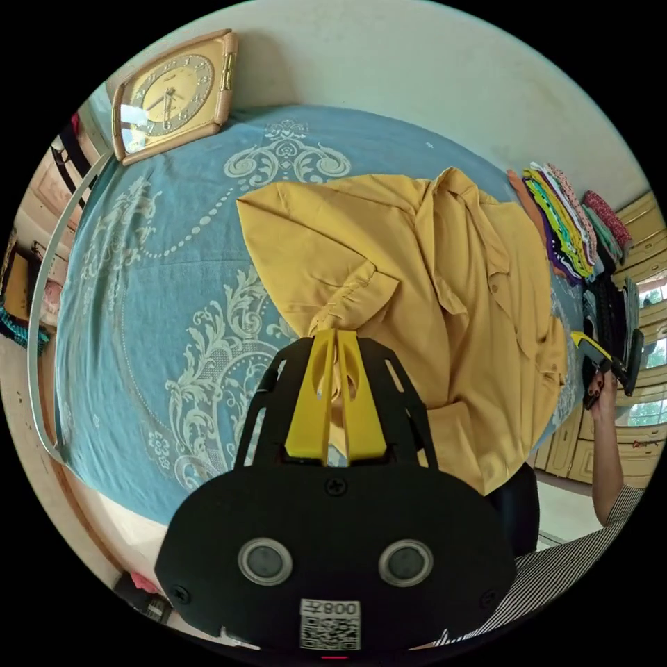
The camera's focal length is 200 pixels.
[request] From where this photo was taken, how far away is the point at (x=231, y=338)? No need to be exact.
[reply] About 24 cm.
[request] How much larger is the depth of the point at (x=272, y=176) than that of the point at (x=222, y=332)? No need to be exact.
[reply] The point at (x=272, y=176) is farther by 4 cm.
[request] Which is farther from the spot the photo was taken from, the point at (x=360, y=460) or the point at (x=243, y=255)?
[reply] That's the point at (x=243, y=255).
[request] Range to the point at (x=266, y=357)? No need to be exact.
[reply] About 25 cm from the camera.
